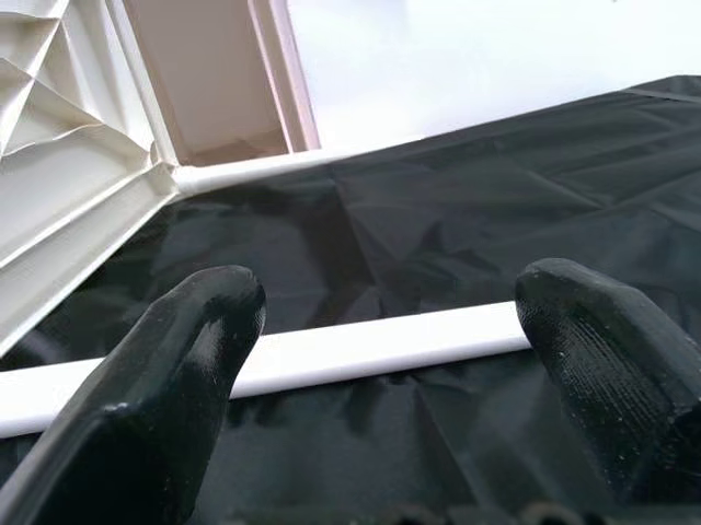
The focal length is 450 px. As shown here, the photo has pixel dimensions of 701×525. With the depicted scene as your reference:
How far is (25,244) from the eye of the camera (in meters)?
0.386

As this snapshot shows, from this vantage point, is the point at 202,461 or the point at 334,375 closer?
the point at 202,461

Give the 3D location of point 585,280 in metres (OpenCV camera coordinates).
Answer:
(0.042, 0.003, 0.080)

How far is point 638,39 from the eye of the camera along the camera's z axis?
0.775 m

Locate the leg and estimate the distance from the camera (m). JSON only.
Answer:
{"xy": [362, 346], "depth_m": 0.248}

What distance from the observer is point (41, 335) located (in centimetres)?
35.4

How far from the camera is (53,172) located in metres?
0.429

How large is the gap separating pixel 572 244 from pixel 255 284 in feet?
1.116

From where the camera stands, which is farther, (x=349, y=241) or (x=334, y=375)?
(x=349, y=241)

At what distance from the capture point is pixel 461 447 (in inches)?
8.29

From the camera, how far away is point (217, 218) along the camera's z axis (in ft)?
1.668

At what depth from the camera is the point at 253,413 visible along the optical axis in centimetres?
24.3

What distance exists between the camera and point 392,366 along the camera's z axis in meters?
0.243

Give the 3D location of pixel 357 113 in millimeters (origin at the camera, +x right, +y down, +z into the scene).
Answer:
(6, -244, 721)

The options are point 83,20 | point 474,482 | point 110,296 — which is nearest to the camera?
point 474,482

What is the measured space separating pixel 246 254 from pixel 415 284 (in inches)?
6.79

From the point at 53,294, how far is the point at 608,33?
0.898 metres

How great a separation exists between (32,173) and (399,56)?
0.526 metres
